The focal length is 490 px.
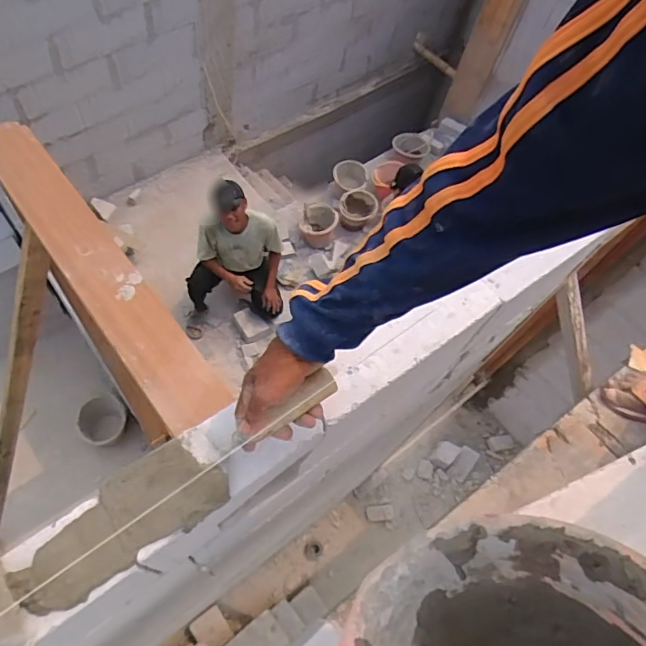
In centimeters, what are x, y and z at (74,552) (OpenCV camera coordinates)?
(-27.7, 25.5, 50.6)

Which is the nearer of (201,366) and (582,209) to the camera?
(582,209)

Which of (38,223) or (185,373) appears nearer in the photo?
(185,373)

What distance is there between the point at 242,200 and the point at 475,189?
101.82 inches

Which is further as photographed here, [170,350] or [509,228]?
[170,350]

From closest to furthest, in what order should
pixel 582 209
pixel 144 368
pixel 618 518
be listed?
pixel 582 209 < pixel 144 368 < pixel 618 518

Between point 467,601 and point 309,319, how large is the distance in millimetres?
311

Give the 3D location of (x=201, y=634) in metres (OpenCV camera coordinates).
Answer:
(-0.640, 1.624, 2.437)

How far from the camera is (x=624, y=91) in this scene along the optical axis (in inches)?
10.73

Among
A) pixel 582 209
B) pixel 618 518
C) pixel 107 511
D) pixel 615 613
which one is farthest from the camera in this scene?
pixel 618 518

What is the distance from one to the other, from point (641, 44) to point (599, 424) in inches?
38.56

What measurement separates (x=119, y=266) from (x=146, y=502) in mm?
457

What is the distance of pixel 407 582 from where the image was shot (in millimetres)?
448

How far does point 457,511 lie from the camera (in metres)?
0.910

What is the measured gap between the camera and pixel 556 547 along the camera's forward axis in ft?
1.389

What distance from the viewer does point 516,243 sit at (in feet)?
1.250

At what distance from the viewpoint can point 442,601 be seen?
47.7 cm

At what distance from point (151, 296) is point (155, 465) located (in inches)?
13.65

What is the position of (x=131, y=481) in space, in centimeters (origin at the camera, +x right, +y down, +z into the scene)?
(-22.5, 18.5, 54.3)

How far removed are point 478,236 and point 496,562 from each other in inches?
11.76

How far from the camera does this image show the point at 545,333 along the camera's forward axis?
8.811 ft

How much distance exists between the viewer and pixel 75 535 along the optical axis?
20.40 inches

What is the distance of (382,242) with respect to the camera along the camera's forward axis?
0.433 m
